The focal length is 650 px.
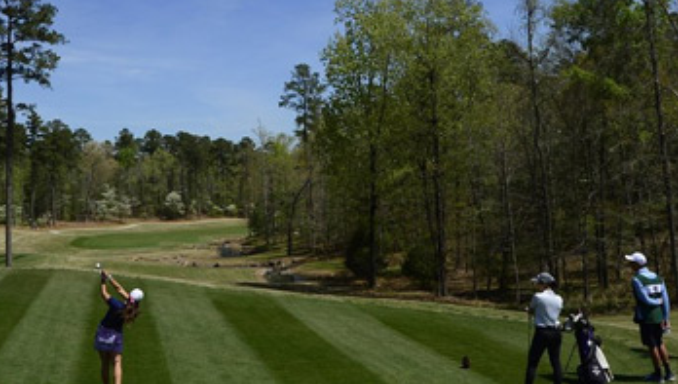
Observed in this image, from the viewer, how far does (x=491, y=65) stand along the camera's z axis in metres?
36.1

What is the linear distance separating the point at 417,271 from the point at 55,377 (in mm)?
31809

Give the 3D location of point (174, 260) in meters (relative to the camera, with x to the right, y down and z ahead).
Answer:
(-16.76, 6.85, 66.83)

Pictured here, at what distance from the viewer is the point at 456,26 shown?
35.5 m

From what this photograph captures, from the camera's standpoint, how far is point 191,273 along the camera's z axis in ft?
158

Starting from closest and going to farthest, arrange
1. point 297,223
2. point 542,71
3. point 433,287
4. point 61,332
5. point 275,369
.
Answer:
point 275,369, point 61,332, point 542,71, point 433,287, point 297,223

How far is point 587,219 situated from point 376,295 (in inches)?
509

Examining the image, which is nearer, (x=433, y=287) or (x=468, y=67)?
(x=468, y=67)

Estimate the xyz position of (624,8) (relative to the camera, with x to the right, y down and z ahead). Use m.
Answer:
(19.13, -12.28, 42.58)

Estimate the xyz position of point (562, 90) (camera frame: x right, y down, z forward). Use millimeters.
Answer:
(13048, -5949, 37547)

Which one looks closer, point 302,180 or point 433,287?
point 433,287

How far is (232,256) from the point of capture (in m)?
73.8

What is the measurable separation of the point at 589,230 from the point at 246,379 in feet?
101

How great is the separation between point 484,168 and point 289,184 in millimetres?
38897

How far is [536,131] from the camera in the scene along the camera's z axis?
33.0m

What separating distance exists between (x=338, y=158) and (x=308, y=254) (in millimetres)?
30679

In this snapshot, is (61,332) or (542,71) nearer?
(61,332)

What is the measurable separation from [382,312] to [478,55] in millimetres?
18351

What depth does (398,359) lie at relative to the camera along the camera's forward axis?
15.1 metres

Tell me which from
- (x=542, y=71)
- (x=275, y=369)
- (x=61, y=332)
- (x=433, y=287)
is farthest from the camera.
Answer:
(x=433, y=287)

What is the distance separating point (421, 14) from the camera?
117ft

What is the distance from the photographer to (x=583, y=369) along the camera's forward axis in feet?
43.0

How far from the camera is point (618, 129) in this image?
3673 centimetres
